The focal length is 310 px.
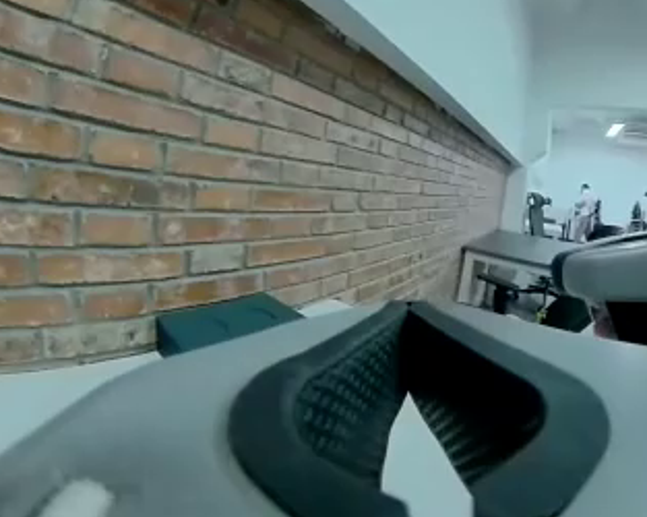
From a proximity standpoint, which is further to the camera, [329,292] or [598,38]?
[598,38]

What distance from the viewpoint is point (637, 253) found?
109 mm

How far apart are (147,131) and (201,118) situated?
0.303ft

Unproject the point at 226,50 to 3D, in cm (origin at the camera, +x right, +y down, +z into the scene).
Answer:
(-18.8, -34.3, 46.5)

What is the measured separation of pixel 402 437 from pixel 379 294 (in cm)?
69.9

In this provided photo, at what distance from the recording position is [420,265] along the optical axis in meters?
1.367

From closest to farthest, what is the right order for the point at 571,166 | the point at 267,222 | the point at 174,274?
the point at 174,274
the point at 267,222
the point at 571,166

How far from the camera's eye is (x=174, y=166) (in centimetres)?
49.0

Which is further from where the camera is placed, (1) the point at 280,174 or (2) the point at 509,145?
(2) the point at 509,145

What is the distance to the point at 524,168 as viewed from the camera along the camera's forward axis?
2.551 m

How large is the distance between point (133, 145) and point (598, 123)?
597.6cm

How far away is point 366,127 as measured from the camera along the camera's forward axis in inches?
31.98

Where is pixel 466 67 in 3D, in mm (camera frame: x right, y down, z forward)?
(518, -695, 918)

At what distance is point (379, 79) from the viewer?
0.787 metres

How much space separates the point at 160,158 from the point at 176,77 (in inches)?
5.09

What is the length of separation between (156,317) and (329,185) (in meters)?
0.473

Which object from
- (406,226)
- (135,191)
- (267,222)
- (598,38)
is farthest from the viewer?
(598,38)

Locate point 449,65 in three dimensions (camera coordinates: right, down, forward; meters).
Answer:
(0.395, -0.612, 0.810)

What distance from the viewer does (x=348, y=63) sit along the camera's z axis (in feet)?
2.219

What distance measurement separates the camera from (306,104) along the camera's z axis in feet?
2.087

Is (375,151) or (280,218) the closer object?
(280,218)

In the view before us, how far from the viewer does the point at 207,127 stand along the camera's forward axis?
19.82 inches

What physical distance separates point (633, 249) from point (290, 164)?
0.631 metres
